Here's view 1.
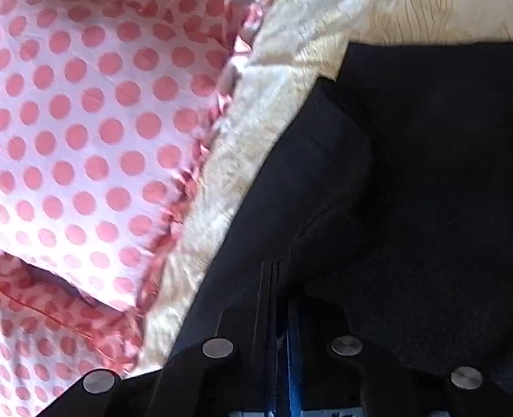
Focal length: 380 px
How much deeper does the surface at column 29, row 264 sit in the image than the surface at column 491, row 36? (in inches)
~17.0 inches
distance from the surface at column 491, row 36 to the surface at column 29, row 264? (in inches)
~25.8 inches
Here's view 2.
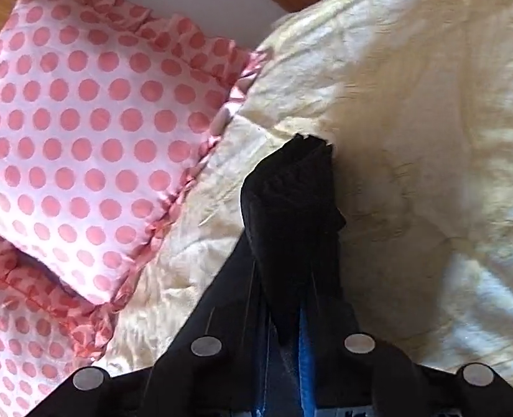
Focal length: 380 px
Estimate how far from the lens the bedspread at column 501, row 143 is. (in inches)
~5.4 inches
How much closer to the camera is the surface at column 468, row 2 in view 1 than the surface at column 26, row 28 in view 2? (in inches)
11.3 inches
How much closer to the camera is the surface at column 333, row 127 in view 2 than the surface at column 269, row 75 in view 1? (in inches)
2.1 inches
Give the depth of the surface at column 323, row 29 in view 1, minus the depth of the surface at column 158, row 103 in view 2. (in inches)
-8.3 inches
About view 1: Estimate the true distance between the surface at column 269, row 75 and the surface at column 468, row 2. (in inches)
~7.8 inches
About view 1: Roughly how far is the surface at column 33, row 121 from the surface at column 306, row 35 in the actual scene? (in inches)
~12.7 inches
